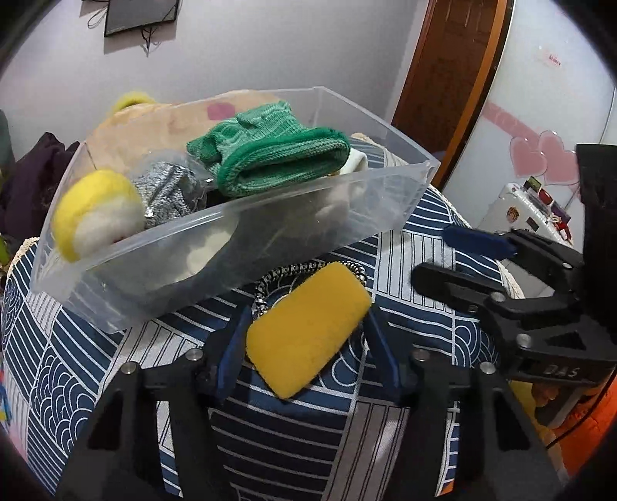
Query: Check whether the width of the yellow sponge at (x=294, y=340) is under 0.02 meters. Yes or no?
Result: no
